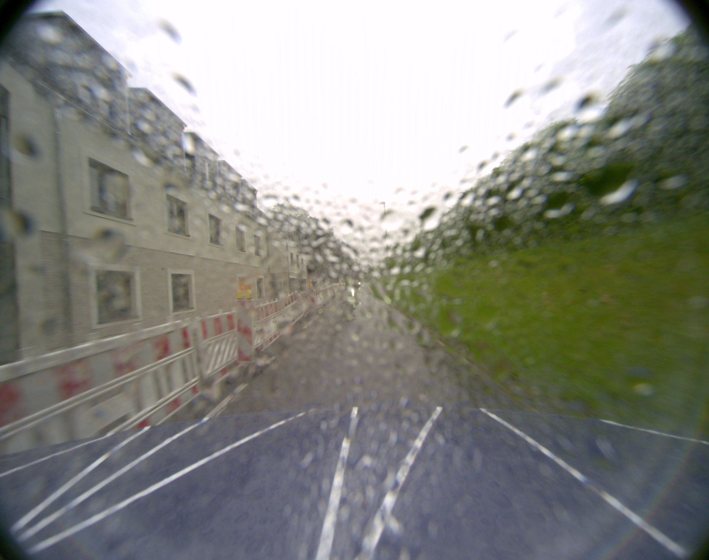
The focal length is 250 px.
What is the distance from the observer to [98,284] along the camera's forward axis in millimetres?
6562

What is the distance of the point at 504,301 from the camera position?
6.14 metres

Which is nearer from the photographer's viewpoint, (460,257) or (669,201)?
(669,201)

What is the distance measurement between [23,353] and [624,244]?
1229cm

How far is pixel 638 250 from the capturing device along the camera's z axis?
4228mm

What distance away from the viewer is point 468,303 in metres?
7.59

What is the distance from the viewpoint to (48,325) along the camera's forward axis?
5.29 m

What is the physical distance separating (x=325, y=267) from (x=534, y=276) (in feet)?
142

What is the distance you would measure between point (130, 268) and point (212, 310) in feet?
13.8

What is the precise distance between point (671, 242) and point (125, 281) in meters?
12.1

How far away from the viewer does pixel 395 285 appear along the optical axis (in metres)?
22.3

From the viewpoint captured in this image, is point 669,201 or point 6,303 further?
point 6,303

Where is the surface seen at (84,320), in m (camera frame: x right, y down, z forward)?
(-6.49, 0.89, 5.95)

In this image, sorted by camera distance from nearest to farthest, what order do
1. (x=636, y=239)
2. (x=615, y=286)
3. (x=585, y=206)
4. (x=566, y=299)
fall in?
(x=615, y=286) < (x=566, y=299) < (x=636, y=239) < (x=585, y=206)

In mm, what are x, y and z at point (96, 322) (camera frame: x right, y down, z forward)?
(-6601, 1008, 6327)

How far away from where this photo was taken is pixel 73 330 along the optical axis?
226 inches

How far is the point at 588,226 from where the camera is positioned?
21.9 feet

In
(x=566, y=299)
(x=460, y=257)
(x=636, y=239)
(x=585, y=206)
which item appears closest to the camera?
(x=566, y=299)

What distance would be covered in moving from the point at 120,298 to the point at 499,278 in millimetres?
11203

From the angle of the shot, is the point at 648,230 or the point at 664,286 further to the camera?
the point at 648,230

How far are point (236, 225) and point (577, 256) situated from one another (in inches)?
566

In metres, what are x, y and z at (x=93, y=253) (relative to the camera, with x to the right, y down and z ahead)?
(-6.61, -0.73, 6.26)

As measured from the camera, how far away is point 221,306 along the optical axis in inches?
468
